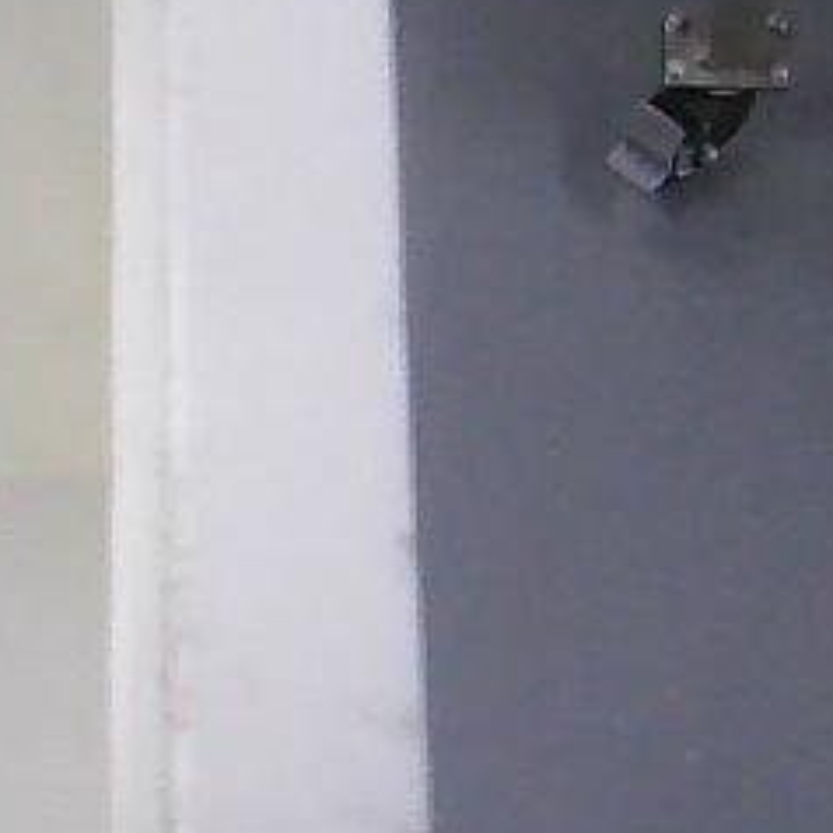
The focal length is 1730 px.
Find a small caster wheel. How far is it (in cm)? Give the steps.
Pixel: (677, 131)
Endpoints: (637, 188), (709, 89)
Apparent span = √((709 - 637)² + (188 - 89)²) = 122 px
Actual span ≈ 8.9 cm
Distance = focal length · actual span / apparent span = 1730 · 8.9 / 122 = 126.2 cm
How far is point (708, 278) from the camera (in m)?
1.338
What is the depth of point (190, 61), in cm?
11.9
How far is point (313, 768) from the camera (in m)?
0.096
